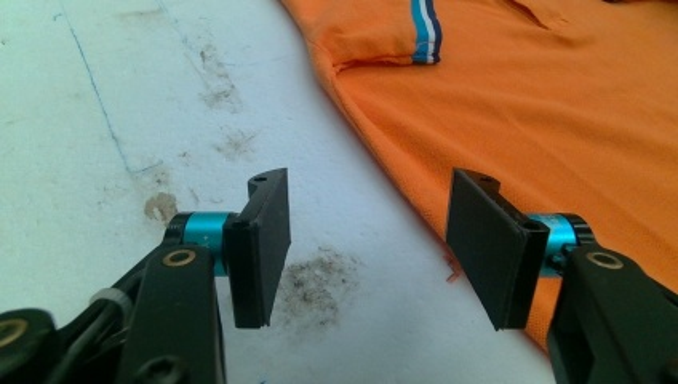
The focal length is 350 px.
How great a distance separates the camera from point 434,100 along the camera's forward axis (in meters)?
0.194

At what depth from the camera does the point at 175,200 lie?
0.449 ft

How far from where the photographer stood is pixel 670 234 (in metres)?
0.155

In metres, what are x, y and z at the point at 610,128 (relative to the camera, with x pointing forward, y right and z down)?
(0.195, 0.155, -0.035)

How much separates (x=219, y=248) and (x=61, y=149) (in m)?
0.118

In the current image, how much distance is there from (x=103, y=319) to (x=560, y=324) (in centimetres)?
9.0

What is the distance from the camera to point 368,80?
0.195 meters

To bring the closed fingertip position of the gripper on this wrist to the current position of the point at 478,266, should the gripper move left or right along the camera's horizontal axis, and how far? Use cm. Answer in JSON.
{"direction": "right", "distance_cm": 2.6}

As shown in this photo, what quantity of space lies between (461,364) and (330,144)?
4.12 inches

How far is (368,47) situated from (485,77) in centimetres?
7.6

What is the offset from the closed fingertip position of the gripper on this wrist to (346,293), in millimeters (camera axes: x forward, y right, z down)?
(9, -8, 29)

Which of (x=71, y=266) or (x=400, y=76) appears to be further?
(x=400, y=76)

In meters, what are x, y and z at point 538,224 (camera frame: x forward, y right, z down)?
(0.074, 0.043, 0.007)

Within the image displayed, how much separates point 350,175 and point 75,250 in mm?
107

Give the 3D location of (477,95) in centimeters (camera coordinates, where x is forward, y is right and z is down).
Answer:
(19.9, 8.1, -5.5)

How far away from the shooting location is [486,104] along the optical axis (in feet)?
0.642

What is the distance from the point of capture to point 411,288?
0.413 ft

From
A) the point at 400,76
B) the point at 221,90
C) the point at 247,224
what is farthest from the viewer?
the point at 400,76

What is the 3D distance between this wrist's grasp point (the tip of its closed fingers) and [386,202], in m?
0.038

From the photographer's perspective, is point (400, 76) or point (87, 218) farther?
point (400, 76)

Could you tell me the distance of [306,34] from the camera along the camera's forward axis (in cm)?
21.6

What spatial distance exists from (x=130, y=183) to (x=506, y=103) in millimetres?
196

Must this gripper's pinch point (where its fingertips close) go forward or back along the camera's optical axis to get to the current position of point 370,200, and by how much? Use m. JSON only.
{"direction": "forward", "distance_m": 0.036}

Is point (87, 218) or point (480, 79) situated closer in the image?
point (87, 218)

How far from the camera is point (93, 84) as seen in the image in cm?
17.4

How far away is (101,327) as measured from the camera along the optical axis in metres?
0.061

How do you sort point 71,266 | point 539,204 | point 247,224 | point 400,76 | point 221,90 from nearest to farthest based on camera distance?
point 247,224 → point 71,266 → point 539,204 → point 221,90 → point 400,76
